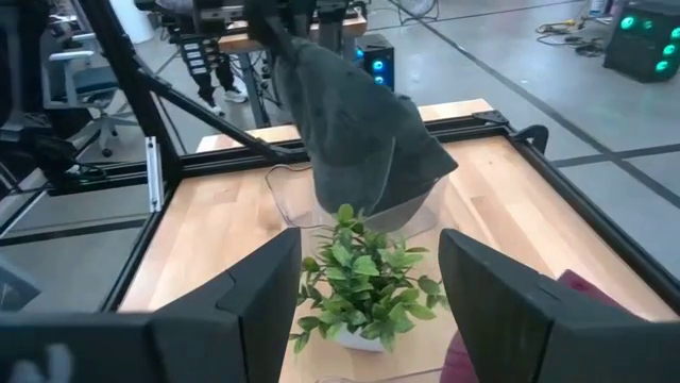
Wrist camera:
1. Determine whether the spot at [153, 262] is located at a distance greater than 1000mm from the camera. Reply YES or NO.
NO
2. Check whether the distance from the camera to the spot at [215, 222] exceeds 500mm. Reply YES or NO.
YES
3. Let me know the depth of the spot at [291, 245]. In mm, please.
93mm
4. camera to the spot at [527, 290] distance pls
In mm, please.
67mm
